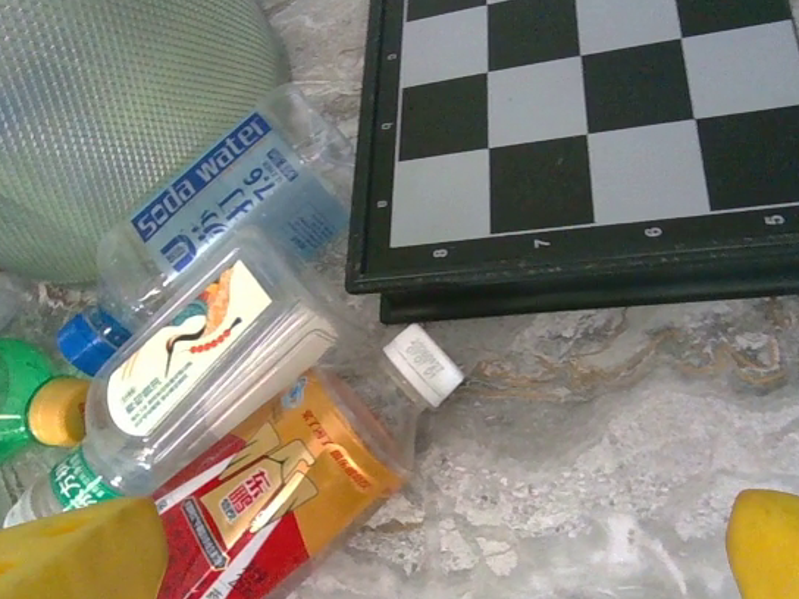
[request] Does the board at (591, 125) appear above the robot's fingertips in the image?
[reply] yes
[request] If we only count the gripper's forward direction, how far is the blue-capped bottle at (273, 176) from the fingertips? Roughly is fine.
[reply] ~18 cm
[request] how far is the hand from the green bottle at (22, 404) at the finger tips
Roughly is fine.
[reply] ~25 cm
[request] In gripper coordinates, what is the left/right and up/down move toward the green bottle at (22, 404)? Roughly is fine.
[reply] left: 19 cm; down: 8 cm
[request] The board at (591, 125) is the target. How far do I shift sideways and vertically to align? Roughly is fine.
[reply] right: 6 cm; up: 4 cm
